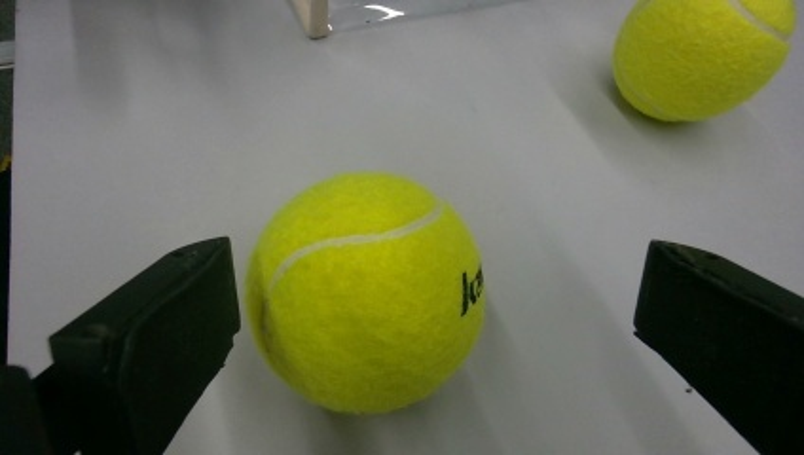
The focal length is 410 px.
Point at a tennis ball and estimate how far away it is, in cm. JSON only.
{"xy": [366, 296], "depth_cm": 8.8}
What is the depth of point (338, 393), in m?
0.094
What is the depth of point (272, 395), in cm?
13.4
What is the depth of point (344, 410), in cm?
10.0
